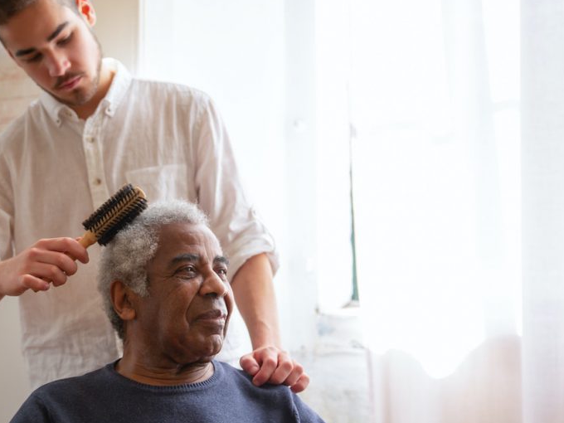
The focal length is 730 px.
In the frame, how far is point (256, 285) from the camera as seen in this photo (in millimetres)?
1547

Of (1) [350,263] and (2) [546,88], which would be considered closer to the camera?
(2) [546,88]

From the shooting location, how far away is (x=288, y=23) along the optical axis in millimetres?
2350

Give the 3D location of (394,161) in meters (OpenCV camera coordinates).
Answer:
(0.27, -0.12, 1.77)

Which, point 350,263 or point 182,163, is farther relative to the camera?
point 350,263

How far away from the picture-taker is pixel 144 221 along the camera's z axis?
1334 mm

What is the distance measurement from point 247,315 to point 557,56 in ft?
2.80

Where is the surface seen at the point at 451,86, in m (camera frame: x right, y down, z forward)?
(0.39, -0.29, 1.73)

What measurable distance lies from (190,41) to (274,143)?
411 millimetres

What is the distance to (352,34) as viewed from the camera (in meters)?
1.83

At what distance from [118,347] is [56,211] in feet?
1.13

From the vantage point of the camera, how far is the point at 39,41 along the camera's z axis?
1428 mm

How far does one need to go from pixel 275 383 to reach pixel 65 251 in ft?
1.53

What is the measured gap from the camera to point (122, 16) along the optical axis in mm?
1951

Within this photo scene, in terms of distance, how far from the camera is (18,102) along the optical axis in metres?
2.14

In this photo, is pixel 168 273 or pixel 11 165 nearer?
pixel 168 273

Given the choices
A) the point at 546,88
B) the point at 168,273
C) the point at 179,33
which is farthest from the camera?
the point at 179,33

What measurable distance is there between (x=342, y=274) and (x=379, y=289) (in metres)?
0.51

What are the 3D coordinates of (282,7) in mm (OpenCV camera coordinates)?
(0, -648, 2343)

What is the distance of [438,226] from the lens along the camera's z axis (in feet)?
5.69

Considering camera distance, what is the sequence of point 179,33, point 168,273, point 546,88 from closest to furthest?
point 168,273, point 546,88, point 179,33

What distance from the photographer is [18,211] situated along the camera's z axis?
64.9 inches

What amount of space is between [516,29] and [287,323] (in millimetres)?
1096
